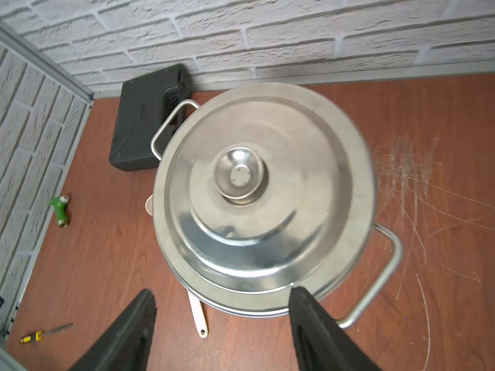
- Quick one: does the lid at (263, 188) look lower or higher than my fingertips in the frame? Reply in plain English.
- In the frame, the lid at (263, 188) appears higher than the fingertips.
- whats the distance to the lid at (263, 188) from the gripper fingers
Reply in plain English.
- 14.0 cm in a straight line.
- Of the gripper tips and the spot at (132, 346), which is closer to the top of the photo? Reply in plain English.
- The gripper tips are closer to the top edge than the spot at (132, 346).
